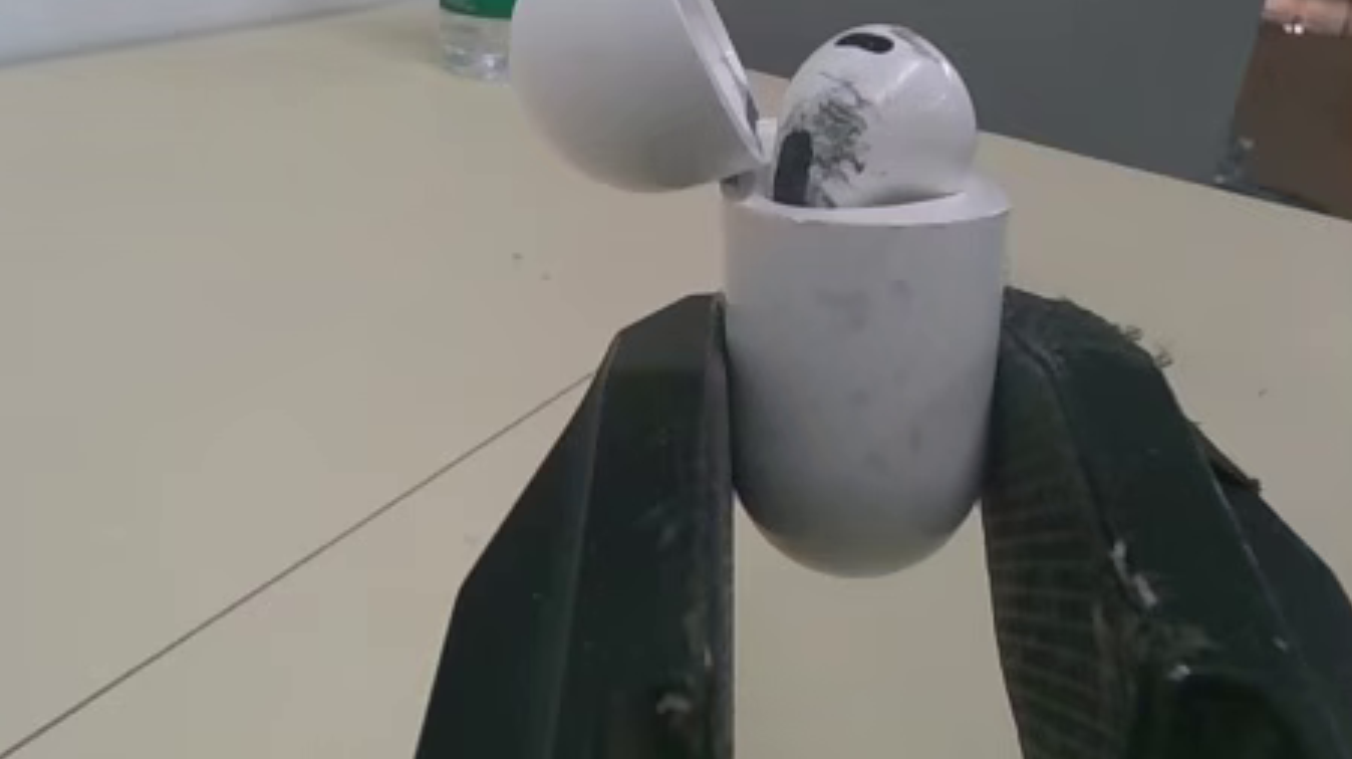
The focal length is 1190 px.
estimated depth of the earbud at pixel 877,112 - 80 mm
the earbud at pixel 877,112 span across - 13 mm
